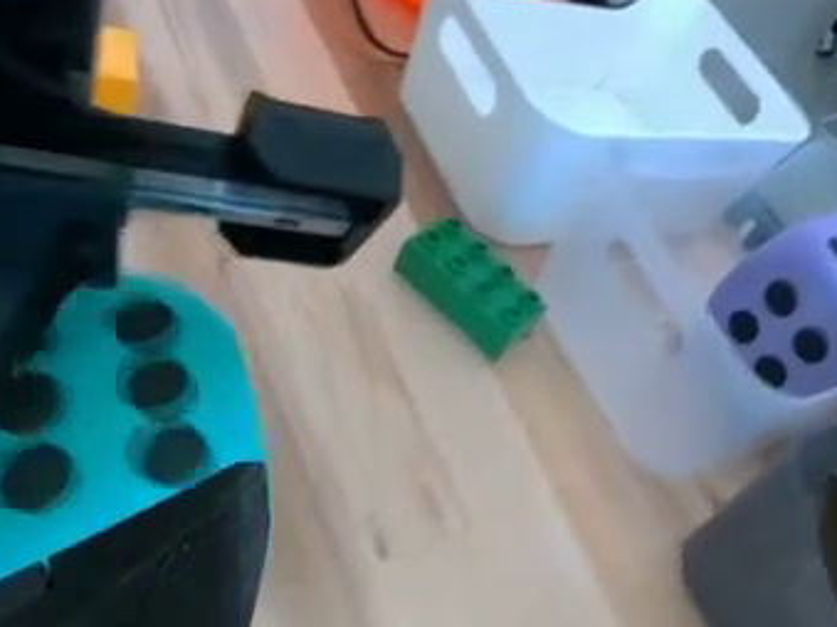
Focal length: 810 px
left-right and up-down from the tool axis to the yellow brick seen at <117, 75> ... Left 15 centimeters, up 5 centimeters.
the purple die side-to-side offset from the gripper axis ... Right 15 centimeters.
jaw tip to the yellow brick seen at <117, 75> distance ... 29 centimeters.
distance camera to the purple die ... 36 centimeters.
